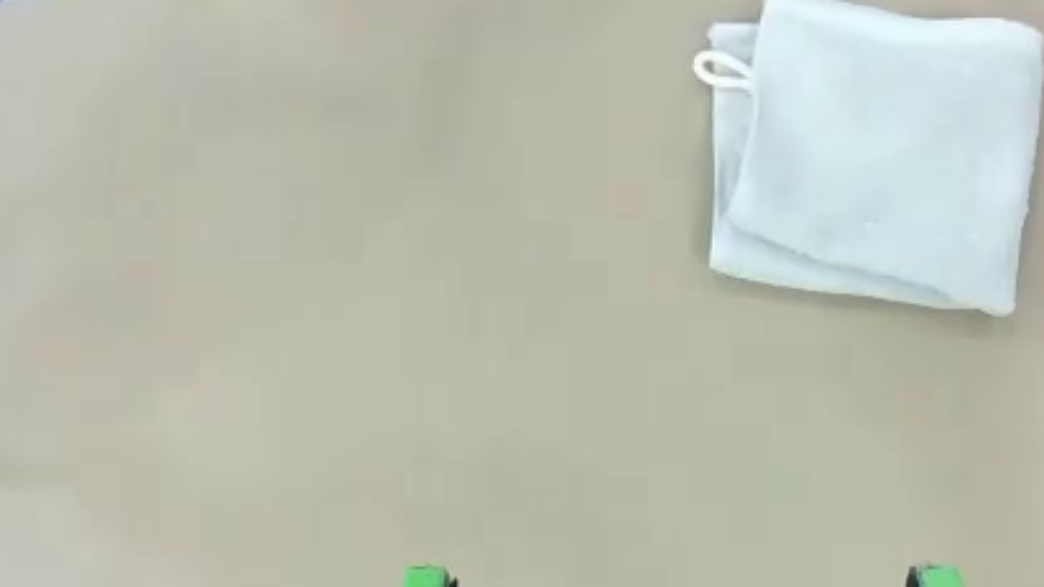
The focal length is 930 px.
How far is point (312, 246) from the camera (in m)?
0.561
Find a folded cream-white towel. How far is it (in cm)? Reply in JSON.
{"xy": [879, 149], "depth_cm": 50.1}
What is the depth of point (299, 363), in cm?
56.3
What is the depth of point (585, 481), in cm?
54.8
